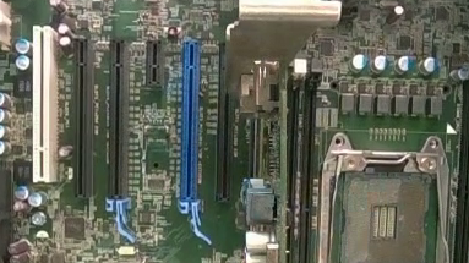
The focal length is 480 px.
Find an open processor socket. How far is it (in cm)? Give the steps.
Position in the image: (383, 223)
Edge pixels: (320, 219), (447, 222)
Size in pixels = √((447 - 320)² + (222 - 219)²) = 127 px
Actual size ≈ 7.7 cm
Depth = focal length · actual size / size in pixels = 480 · 7.7 / 127 = 29.1 cm
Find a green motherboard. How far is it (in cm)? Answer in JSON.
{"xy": [145, 240], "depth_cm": 28.3}
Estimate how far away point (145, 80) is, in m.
0.277
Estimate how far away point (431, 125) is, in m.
0.283
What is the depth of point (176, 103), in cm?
27.8
